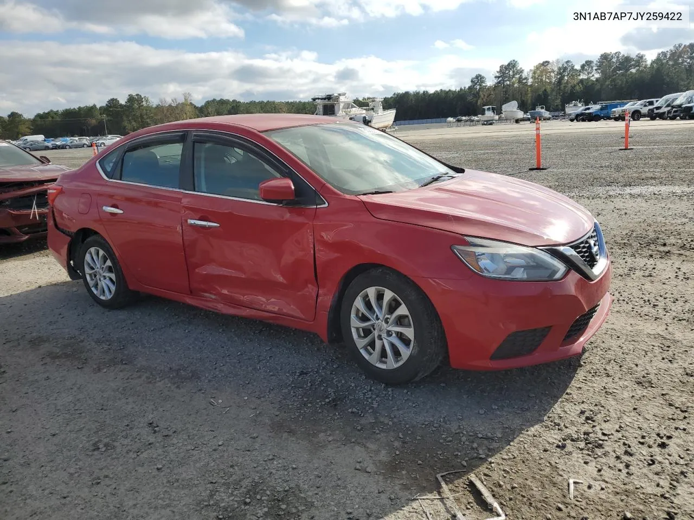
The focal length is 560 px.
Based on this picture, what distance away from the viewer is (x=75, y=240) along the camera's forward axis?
215 inches

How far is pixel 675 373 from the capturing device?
3.39m

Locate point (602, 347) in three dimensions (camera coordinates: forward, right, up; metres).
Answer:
(3.84, 1.74, -0.60)

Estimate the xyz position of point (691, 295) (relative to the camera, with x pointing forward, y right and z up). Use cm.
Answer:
(462, 282, -29)

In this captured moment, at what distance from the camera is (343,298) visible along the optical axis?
140 inches

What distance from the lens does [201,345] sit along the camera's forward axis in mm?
4363

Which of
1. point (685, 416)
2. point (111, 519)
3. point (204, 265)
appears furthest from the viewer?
point (204, 265)

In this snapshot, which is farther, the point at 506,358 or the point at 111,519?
the point at 506,358

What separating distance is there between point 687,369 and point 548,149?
1789 centimetres

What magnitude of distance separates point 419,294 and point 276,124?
1948 millimetres

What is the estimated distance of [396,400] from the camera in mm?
3342

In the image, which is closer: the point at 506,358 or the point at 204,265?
the point at 506,358

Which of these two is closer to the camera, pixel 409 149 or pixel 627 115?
pixel 409 149

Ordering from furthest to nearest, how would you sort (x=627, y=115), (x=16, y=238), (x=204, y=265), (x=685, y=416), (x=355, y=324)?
(x=627, y=115) → (x=16, y=238) → (x=204, y=265) → (x=355, y=324) → (x=685, y=416)

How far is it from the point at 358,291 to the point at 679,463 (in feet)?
6.06

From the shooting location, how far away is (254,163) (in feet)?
13.3

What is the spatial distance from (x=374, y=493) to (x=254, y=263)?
1.90 meters

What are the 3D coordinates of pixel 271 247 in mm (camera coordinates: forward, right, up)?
(3818, -508, 83)

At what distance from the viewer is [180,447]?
299 centimetres

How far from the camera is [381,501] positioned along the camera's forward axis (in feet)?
8.14

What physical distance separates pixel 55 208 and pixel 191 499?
4031mm

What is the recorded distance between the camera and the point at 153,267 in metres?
4.70

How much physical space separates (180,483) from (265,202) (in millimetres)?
1898
